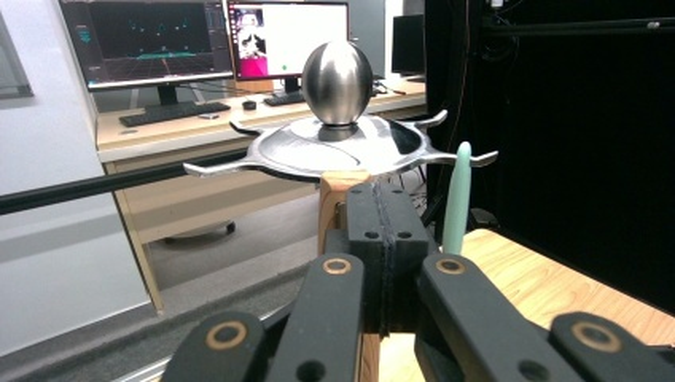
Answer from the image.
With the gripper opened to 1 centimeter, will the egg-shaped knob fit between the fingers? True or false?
False
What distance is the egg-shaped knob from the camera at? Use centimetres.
14.8
